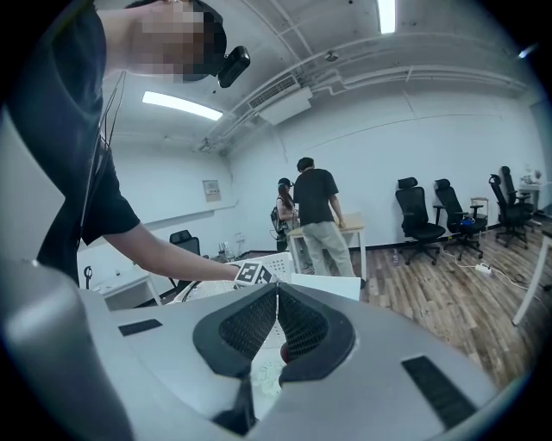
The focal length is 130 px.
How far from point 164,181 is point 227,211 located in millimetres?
1680

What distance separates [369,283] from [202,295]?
70.28 inches

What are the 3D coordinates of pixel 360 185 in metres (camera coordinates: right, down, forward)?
(1.423, -0.576, 1.987)

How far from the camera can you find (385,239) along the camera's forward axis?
191.8 centimetres

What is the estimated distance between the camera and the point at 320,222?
127.1 centimetres

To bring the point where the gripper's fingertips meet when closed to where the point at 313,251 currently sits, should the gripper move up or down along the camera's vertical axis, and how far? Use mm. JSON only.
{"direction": "down", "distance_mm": 314}

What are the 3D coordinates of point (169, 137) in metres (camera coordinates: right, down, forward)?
(-2.029, -1.550, 1.816)

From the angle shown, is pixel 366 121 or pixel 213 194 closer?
pixel 366 121

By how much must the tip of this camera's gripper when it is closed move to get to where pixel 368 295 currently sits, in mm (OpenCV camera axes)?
(1040, 803, 1067)

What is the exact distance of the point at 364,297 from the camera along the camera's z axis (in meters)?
1.168

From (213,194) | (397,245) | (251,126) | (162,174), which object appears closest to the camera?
(397,245)

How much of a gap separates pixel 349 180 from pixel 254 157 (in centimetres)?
222.7

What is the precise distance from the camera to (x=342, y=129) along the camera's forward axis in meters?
1.897

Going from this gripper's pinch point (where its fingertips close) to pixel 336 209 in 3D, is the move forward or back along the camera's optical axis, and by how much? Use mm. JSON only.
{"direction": "forward", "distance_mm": 1296}

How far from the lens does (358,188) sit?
2.014 m

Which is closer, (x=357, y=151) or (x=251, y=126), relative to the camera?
(x=357, y=151)

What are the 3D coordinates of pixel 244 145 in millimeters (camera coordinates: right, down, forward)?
(-837, -1898, 3080)

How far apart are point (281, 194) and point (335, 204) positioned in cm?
89.9

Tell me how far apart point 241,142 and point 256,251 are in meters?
2.974

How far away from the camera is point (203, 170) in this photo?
112.81 inches

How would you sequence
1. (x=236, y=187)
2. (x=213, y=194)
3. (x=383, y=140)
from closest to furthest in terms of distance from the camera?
(x=383, y=140), (x=213, y=194), (x=236, y=187)

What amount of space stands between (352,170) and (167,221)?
3607mm

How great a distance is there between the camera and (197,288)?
394 mm

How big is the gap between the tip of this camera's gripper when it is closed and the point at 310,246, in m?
1.429

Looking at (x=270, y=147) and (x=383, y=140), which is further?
(x=270, y=147)

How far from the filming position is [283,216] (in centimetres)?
200.4

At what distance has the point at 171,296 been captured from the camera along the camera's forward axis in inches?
74.21
